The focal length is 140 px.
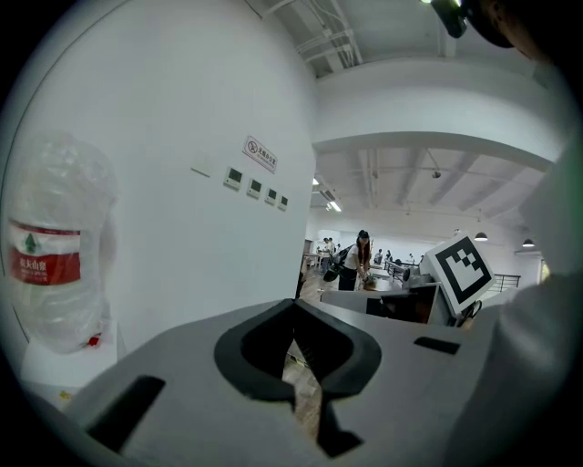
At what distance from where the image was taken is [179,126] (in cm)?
36.0

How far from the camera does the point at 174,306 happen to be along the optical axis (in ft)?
1.350

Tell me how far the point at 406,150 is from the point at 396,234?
3264 mm

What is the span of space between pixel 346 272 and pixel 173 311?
2.430m

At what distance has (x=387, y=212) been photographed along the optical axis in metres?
4.840

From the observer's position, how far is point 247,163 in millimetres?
661

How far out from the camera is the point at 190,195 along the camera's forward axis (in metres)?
0.457

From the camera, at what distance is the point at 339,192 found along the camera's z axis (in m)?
4.955

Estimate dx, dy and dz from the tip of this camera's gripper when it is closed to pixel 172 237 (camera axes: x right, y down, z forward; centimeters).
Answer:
(-44.5, -3.4, 30.5)

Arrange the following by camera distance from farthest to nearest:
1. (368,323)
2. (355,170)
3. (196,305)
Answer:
1. (355,170)
2. (196,305)
3. (368,323)

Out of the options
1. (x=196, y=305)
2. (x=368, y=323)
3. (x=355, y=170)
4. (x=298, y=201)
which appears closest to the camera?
(x=368, y=323)

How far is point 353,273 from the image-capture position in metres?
2.262

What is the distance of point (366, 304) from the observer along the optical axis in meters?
0.118

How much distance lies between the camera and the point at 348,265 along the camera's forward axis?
227.7 centimetres

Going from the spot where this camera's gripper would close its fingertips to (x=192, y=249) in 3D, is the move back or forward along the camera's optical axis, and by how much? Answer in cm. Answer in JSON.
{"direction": "forward", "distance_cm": 37.4}

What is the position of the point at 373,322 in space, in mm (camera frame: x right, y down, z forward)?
(50, 55, 67)

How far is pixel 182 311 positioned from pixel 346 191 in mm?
5405

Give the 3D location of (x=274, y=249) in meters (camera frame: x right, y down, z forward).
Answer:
(-0.112, 0.116, 0.918)

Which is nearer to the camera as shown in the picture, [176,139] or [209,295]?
[176,139]

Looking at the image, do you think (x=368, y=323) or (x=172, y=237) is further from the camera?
(x=172, y=237)

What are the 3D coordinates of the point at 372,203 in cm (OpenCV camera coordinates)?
(311.9, -109.9, 482.4)

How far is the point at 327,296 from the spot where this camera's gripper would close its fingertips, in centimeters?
5.6

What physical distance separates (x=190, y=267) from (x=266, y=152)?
28.80 inches

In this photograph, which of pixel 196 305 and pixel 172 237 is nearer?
pixel 172 237

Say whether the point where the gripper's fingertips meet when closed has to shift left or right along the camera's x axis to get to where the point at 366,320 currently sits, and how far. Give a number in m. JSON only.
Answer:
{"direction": "right", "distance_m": 0.038}

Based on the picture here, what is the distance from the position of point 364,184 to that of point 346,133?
3.733 m

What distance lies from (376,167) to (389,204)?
2189 mm
